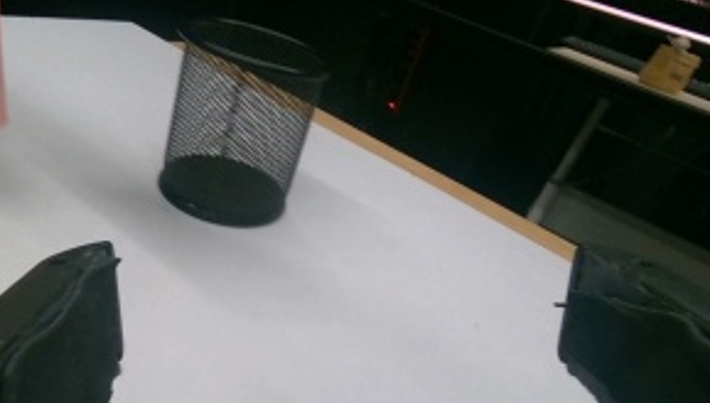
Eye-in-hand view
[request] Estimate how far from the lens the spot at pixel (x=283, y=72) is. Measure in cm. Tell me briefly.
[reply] 27.4 cm or so.
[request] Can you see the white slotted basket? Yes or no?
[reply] no
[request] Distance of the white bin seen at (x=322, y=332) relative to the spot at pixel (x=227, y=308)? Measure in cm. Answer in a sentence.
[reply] I'd need a view that shows the white bin, and this one doesn't.
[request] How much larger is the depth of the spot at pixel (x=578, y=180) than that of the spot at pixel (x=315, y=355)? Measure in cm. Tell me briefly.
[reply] Roughly 142.7 cm farther from the camera.
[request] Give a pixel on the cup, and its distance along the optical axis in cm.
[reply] (x=237, y=124), 28.4 cm
